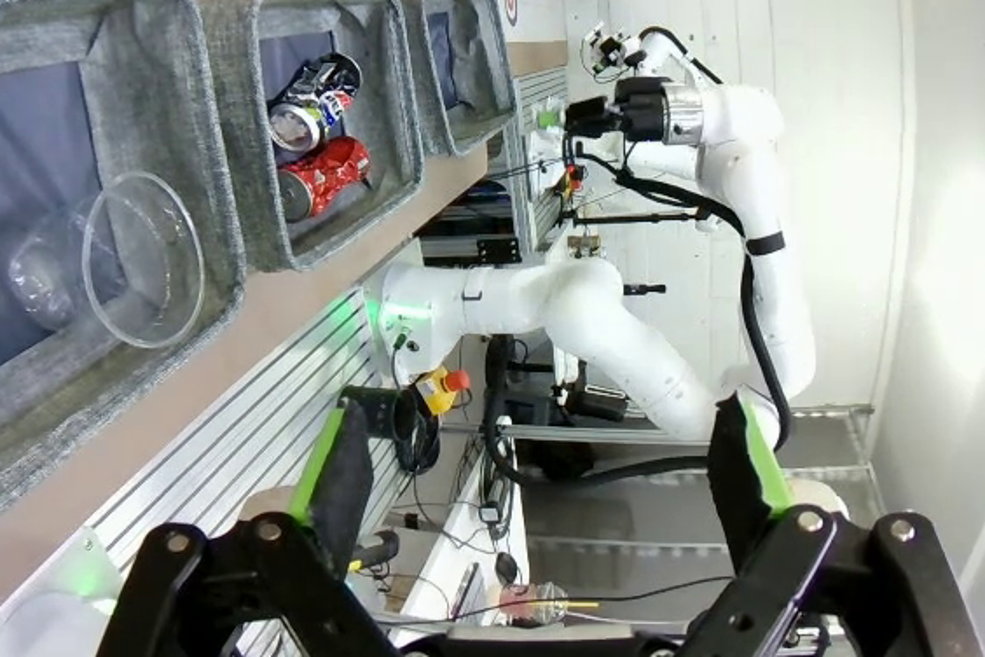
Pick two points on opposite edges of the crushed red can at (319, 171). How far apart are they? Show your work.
Physical size: about 4.7 cm
Edge pixels: (310, 155), (334, 198)
Apparent size = sqrt((334 - 310)^2 + (198 - 155)^2) = 49 px
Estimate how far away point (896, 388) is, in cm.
339.7
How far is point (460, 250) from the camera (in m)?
2.261
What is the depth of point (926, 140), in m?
3.003
